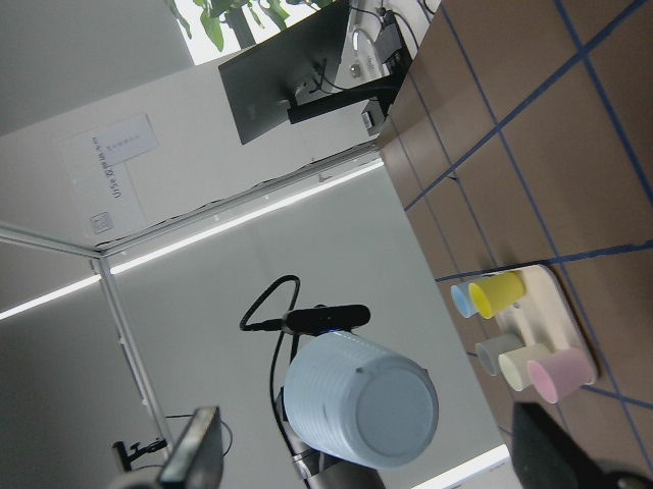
Operator: Range to the cup seen at (493, 292) in cm?
Robot: 91.4 centimeters
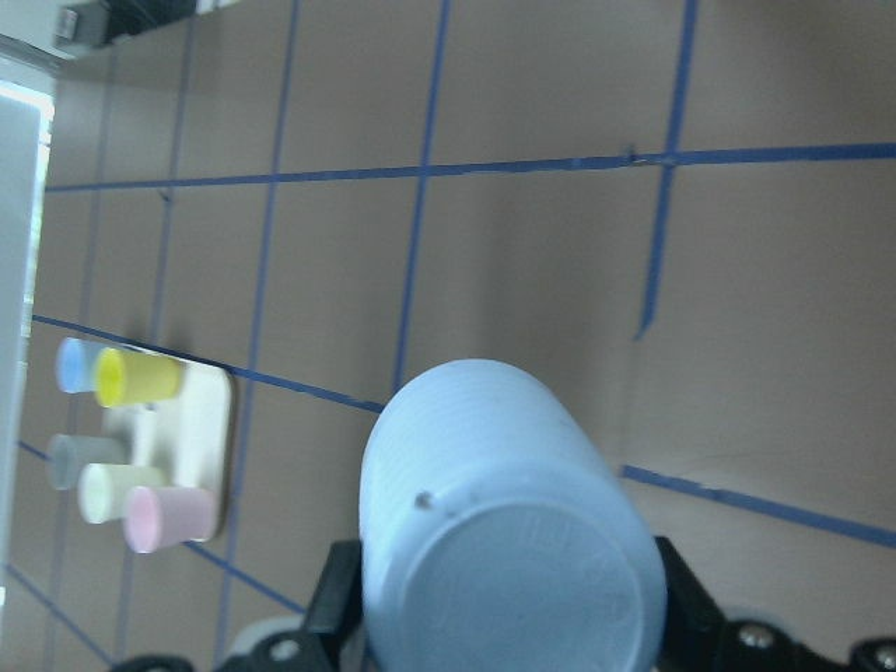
Operator: Range to the cup seen at (163, 517) in cm?
Robot: 74.7 centimeters
